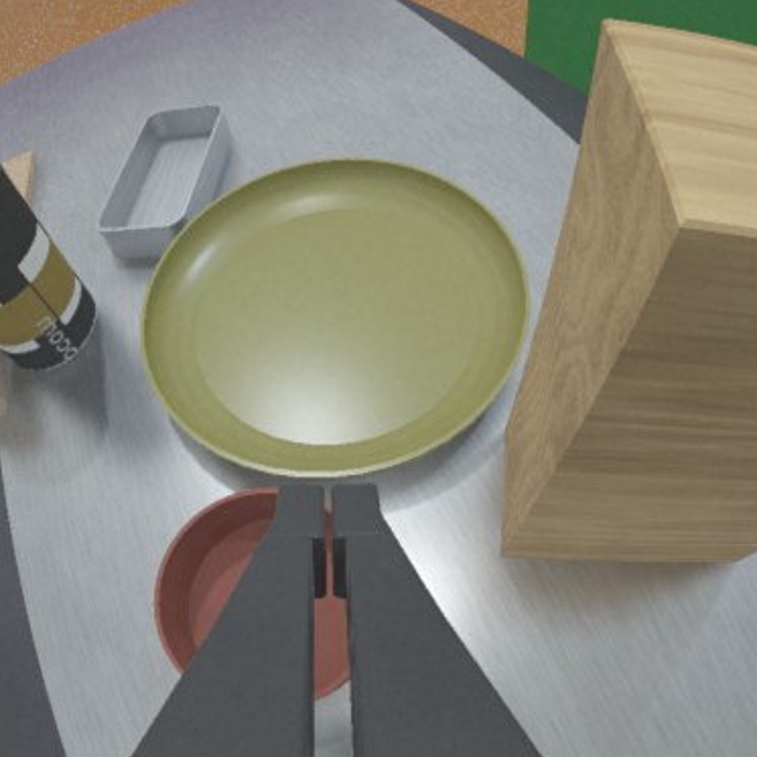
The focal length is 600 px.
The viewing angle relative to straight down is 29°.
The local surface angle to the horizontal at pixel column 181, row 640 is 87°.
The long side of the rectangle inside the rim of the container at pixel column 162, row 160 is 0.101 m.
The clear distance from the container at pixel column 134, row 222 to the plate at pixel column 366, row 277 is 0.005 m.
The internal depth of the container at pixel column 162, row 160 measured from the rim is 0.020 m.
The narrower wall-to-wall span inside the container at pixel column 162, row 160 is 0.049 m.
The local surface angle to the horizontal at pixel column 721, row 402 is 90°.
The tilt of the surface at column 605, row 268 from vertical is 0°.
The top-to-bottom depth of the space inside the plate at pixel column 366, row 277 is 0.018 m.
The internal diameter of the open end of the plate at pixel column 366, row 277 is 0.164 m.
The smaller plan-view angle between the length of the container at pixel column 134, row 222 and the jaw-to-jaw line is 83°.
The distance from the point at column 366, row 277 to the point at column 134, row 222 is 0.140 m.
